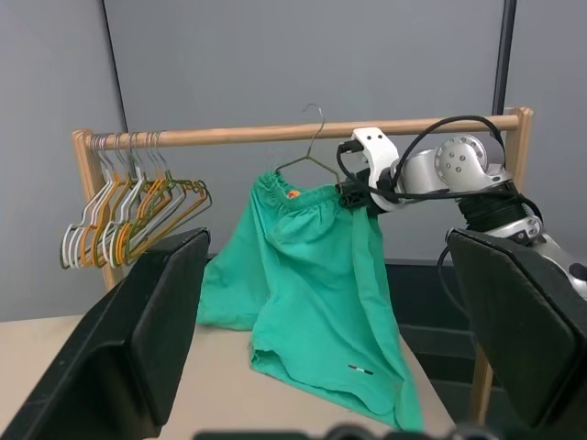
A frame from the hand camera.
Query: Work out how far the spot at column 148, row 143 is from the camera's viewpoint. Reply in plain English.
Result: It's about 23.7 in away.
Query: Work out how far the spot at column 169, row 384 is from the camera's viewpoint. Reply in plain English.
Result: It's about 2.9 in away.
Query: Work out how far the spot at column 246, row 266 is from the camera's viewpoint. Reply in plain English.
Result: It's about 24.6 in away.
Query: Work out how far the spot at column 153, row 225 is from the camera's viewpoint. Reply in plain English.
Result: It's about 24.5 in away.
